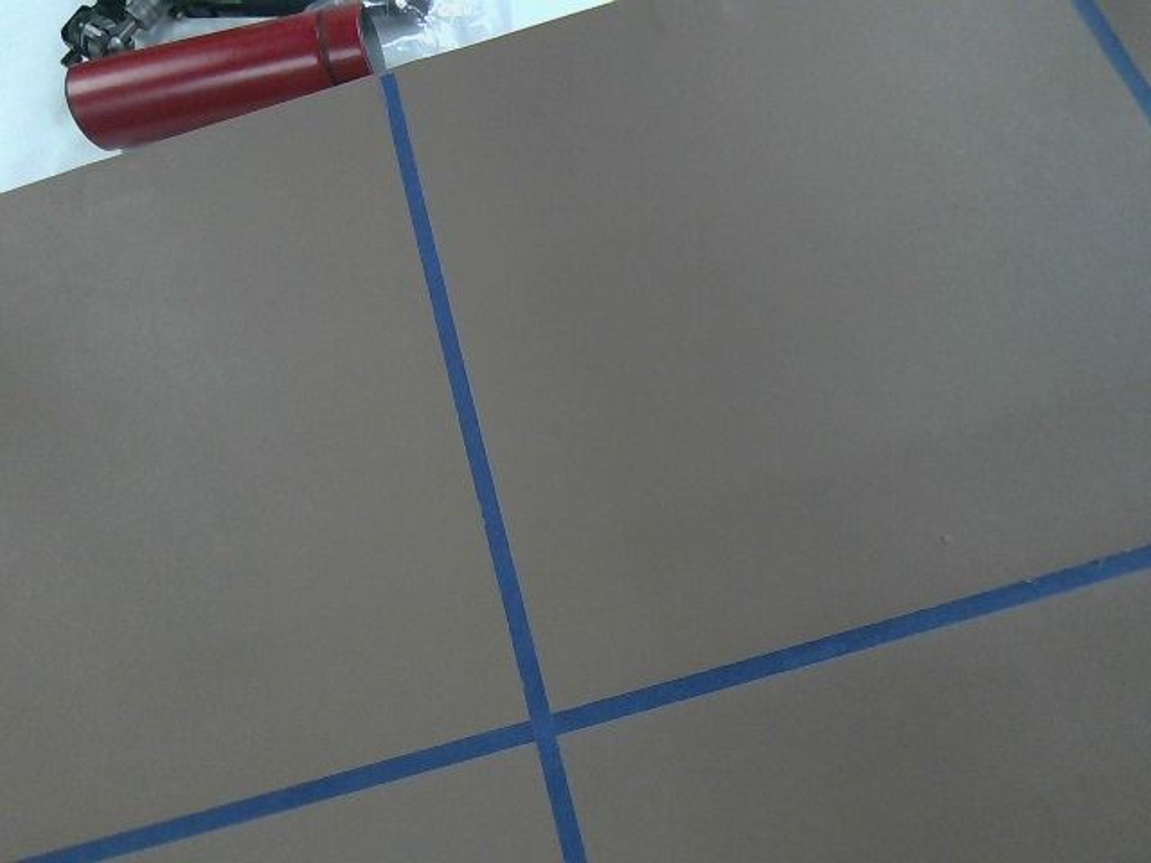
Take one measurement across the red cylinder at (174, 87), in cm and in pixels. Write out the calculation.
Real span ≈ 19.5 cm
Opposite edges: (72, 113), (364, 40)
Apparent span = √((364 - 72)² + (113 - 40)²) = 301 px
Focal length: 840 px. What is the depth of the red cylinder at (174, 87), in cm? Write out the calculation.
Distance = focal length × real span / apparent span = 840 × 19.5 / 301 = 54.4 cm
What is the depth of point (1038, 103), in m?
0.456
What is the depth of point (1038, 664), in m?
0.372
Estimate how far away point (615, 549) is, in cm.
41.1
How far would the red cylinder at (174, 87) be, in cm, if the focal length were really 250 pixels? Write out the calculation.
Distance = focal length × real span / apparent span = 250 × 19.5 / 301 = 16.2 cm
